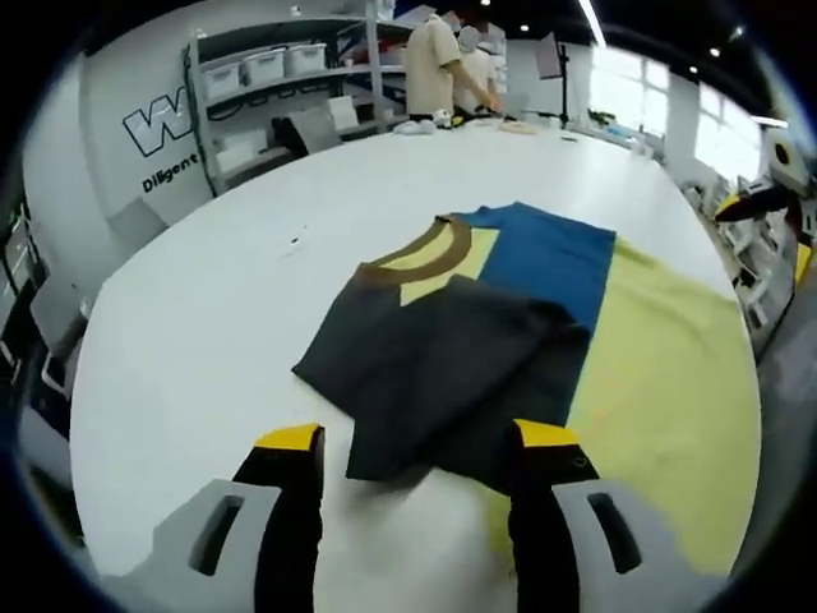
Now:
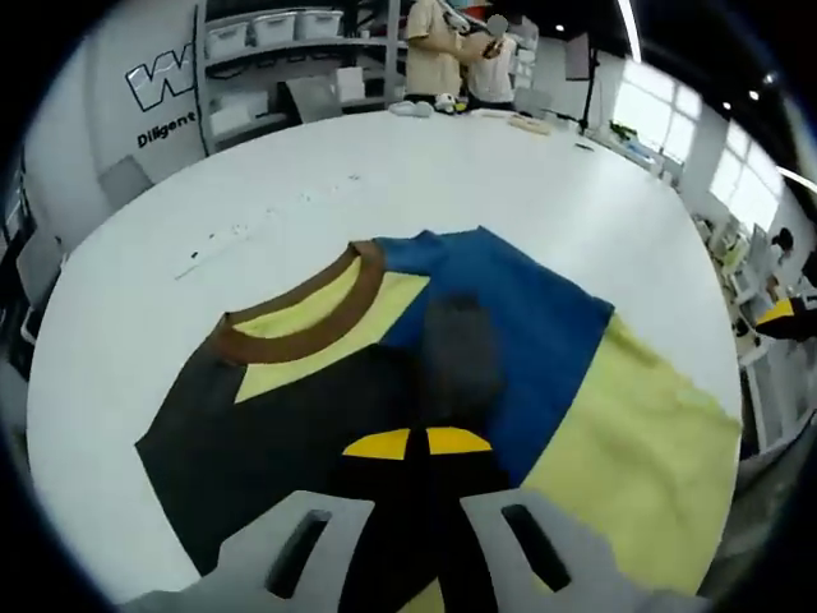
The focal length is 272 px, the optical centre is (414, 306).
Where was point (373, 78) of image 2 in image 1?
[361, 105]
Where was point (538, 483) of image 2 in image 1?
[603, 324]
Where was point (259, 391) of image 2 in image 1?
[416, 297]
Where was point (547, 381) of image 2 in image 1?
[589, 271]
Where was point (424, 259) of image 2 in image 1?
[491, 221]
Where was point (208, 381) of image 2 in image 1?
[366, 302]
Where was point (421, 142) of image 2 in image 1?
[441, 153]
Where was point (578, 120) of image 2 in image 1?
[559, 115]
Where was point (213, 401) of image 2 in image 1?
[377, 311]
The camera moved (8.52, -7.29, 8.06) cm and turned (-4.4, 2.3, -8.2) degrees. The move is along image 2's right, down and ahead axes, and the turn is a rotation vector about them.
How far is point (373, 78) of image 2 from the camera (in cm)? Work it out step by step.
In image 1: (361, 105)
Lens distortion: too large to triangulate
Estimated depth ≈ 180.2 cm
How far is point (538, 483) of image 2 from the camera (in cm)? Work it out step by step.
In image 1: (603, 324)
Lens distortion: too large to triangulate
Estimated depth ≈ 11.0 cm
